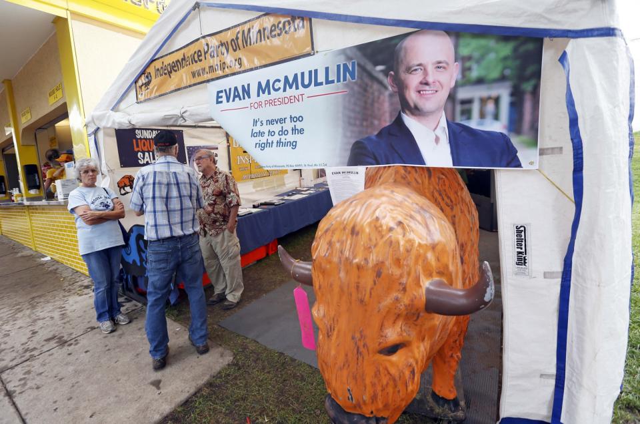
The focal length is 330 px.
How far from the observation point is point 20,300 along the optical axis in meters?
5.00

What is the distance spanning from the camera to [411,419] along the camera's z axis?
2336 mm

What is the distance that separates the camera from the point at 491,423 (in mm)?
2299

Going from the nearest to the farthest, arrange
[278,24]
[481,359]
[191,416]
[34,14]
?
[278,24] < [191,416] < [481,359] < [34,14]

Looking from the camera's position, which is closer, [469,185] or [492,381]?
[492,381]

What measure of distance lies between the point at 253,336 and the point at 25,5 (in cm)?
558

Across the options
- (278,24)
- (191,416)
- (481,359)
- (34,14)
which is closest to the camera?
(278,24)

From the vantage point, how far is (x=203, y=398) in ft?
8.86

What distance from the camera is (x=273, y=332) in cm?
361

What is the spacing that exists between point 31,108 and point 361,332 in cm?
918

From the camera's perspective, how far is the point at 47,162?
26.9ft

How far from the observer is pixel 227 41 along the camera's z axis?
7.59 ft

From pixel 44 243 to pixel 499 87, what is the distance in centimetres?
887

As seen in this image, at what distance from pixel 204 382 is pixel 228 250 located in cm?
169

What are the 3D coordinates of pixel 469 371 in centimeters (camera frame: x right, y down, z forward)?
(129, 138, 284)

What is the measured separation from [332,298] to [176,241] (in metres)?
2.17

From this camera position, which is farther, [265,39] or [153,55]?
[153,55]

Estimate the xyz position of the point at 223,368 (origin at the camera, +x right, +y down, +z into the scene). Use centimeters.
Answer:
(-90, 145, 306)

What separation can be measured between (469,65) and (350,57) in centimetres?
61

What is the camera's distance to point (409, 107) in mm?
1636

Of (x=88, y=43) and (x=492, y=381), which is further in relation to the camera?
(x=88, y=43)

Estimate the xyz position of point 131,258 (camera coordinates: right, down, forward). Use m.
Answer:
(-2.52, 0.61, 4.38)

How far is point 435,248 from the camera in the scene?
1288 millimetres
